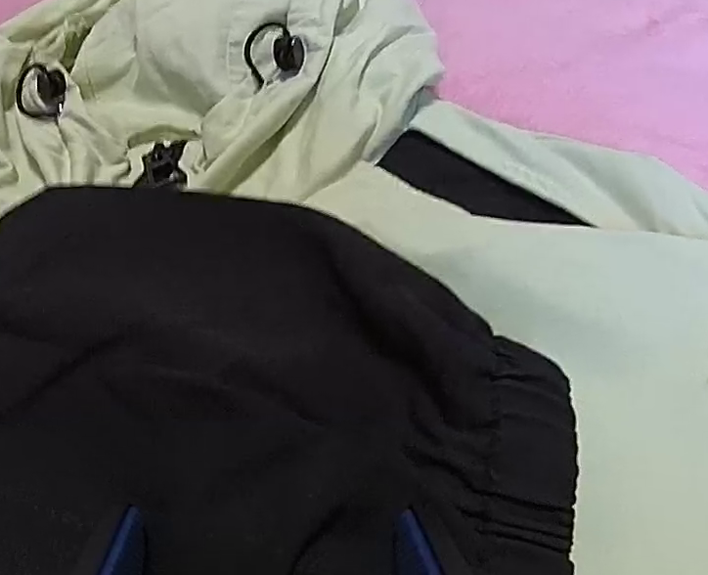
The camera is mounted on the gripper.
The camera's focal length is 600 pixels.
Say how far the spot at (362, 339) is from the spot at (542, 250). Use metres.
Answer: 0.067
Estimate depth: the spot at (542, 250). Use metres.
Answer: 0.176
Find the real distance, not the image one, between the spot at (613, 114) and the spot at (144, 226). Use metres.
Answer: 0.221
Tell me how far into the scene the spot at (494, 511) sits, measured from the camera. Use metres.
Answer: 0.120
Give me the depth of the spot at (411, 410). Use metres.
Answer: 0.136
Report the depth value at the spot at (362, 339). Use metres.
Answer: 0.147
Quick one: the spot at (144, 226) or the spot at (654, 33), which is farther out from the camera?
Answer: spot at (654, 33)
